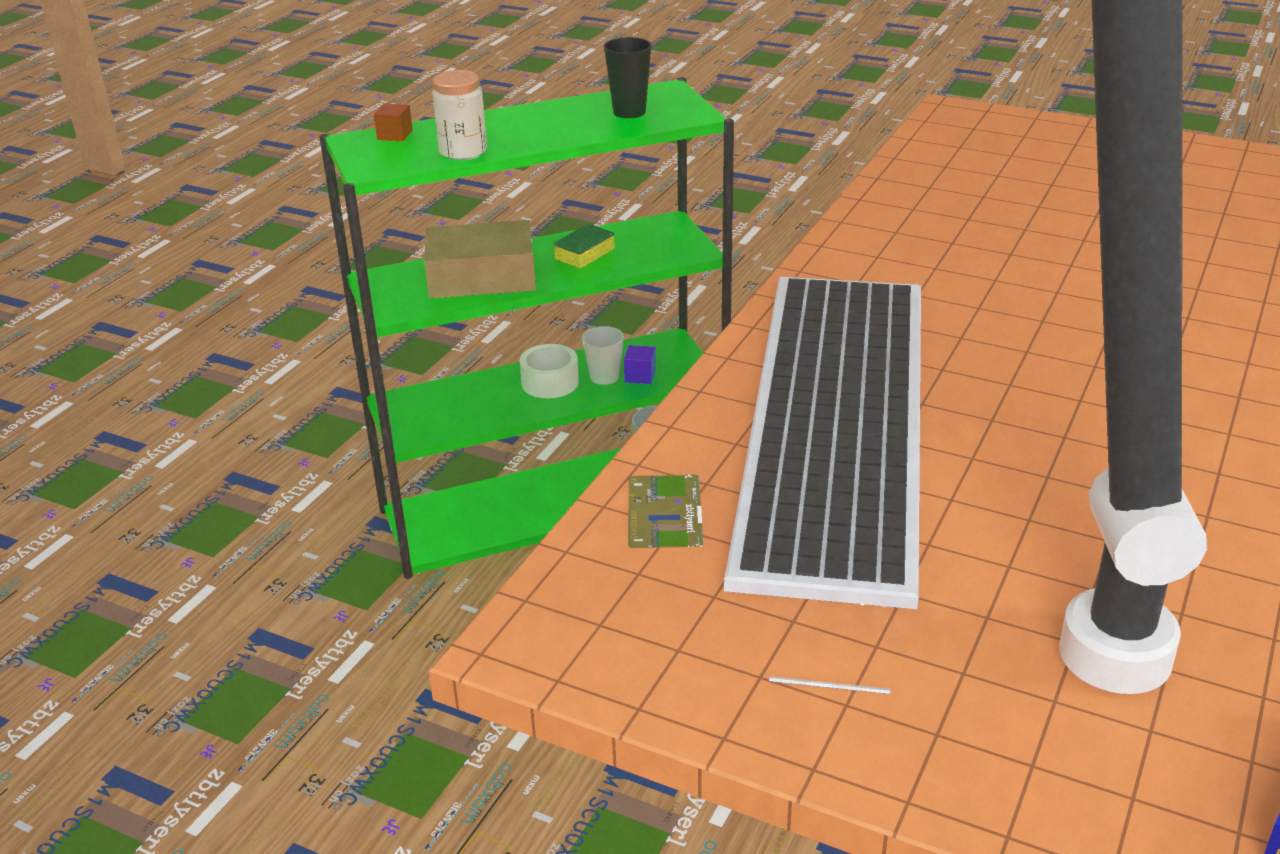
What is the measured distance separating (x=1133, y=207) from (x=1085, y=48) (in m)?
4.039

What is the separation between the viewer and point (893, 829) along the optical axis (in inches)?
31.18

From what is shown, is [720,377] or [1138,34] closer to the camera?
[1138,34]

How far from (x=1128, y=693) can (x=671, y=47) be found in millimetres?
3903

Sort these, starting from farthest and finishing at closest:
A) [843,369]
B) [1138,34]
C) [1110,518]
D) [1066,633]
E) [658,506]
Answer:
[843,369]
[658,506]
[1066,633]
[1110,518]
[1138,34]

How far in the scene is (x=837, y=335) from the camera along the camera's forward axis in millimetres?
1207

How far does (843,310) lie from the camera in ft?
4.076

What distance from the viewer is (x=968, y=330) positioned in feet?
4.075

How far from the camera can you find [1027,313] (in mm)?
1264

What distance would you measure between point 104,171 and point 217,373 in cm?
117.2

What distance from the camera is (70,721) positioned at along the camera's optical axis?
2121 mm

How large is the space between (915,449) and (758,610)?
0.210 metres

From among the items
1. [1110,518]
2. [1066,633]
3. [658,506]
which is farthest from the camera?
[658,506]

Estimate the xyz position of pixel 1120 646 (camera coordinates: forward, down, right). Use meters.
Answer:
(0.859, 0.134, 0.294)

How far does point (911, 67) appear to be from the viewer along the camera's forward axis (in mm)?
4314

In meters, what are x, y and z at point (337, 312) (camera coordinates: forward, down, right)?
(3.137, -0.256, -0.676)

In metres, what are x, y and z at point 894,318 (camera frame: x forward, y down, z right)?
(1.229, -0.095, 0.223)

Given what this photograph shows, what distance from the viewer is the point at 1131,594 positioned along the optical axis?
84.4 cm

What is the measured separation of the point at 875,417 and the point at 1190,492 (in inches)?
9.39

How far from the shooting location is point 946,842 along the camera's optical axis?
78.4 centimetres

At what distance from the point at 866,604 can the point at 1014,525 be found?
14.5cm

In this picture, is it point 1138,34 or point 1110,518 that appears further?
point 1110,518
